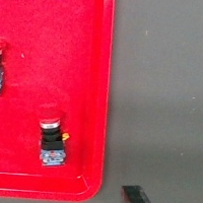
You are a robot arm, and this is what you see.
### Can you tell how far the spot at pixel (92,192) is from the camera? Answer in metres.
0.595 metres

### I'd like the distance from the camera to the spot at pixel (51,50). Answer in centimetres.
55.5 centimetres

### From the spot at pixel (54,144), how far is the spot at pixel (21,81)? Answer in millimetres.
102 millimetres

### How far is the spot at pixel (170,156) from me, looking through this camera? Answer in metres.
0.616 metres

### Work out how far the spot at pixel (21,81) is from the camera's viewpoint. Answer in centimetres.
56.4 centimetres

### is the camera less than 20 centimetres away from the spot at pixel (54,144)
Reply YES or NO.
NO

